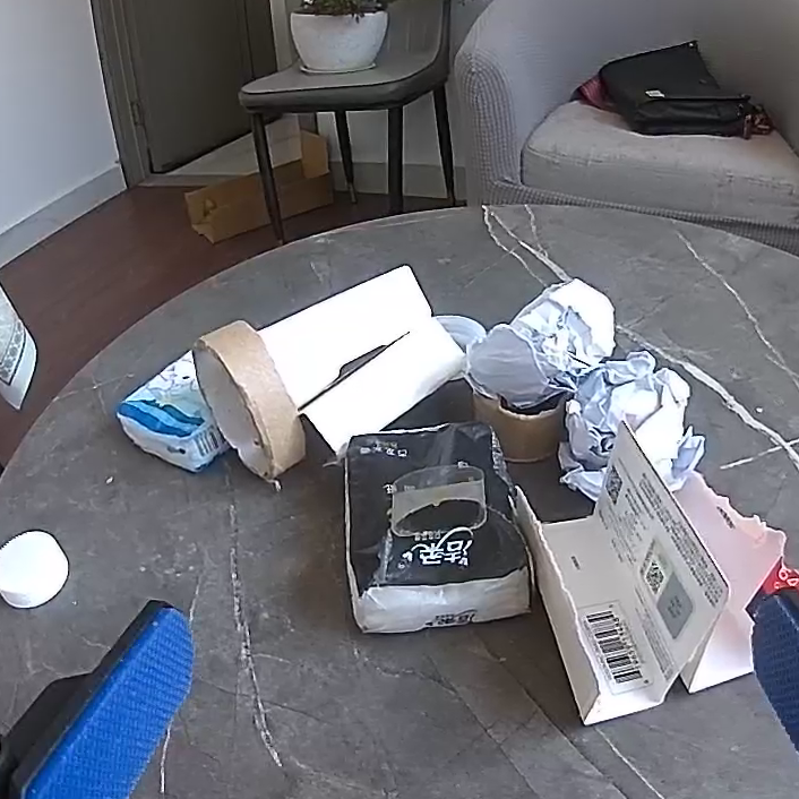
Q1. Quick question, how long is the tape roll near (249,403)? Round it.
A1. 6 centimeters

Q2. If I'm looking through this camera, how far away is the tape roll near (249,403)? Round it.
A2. 23 centimeters

